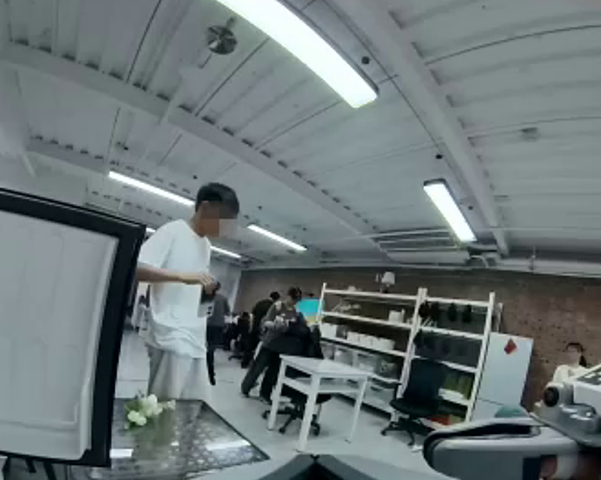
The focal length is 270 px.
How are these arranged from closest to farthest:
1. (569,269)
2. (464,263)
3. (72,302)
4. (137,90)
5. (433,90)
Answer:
(72,302)
(433,90)
(137,90)
(569,269)
(464,263)

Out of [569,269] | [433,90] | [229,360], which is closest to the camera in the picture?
[433,90]

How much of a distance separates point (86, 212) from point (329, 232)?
15.530 ft

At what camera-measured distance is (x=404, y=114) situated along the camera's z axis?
224.1cm

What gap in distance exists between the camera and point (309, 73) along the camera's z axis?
211.4 cm

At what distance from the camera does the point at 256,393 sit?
3.36 meters

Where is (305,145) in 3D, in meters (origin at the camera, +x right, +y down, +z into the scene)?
(0.053, -1.014, 3.016)

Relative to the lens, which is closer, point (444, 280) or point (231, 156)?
point (231, 156)

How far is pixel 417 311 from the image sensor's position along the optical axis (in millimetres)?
3716

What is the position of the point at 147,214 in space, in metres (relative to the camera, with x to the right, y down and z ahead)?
(-3.154, -0.649, 5.525)

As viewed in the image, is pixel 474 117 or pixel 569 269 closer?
pixel 474 117

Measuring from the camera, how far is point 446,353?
3.19 meters

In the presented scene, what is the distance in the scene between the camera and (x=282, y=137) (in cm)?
298.3

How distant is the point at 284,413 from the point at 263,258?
10.265 feet

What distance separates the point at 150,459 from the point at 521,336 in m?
4.33

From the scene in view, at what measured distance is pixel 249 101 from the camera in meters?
2.54

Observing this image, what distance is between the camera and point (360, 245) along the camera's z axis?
4.88m

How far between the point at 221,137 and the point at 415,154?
196.5cm

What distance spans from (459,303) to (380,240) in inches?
63.71

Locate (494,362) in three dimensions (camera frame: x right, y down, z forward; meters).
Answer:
(2.457, 1.400, 2.763)

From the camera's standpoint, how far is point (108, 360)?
401mm

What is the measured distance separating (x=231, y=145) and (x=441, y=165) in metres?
2.17

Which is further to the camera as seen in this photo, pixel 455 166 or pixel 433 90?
pixel 455 166
